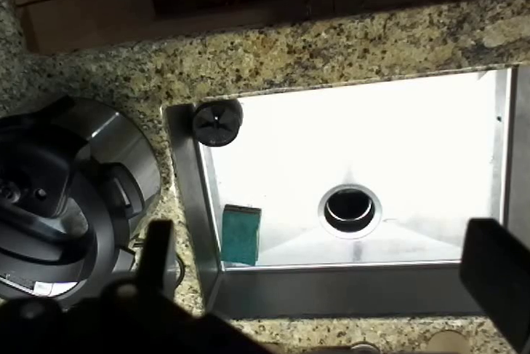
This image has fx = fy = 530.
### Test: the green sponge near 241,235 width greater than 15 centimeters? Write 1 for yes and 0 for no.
0

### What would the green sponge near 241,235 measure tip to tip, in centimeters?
11.3 centimeters

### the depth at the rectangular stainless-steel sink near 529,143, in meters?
0.785 meters

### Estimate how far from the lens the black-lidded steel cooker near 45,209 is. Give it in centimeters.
59.7 centimeters

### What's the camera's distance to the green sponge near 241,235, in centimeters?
102.2 centimeters

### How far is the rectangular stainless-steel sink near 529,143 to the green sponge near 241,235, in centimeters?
50.3 centimeters

